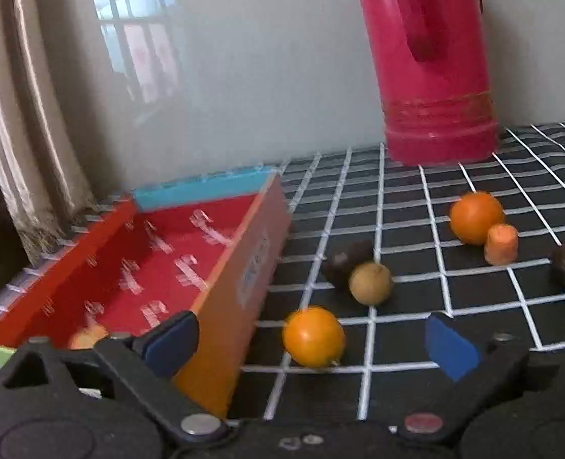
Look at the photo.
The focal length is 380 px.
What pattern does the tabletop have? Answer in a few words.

White grid lines on black

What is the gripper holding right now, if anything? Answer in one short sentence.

The gripper is open and isn't holding anything.

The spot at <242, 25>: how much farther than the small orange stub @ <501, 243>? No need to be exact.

31 centimetres

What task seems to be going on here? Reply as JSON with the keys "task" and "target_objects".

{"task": "picking up items from the table, possibly to put them in the open box", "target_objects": ["round orange fruit", "round tan fruit", "small orange stub"]}

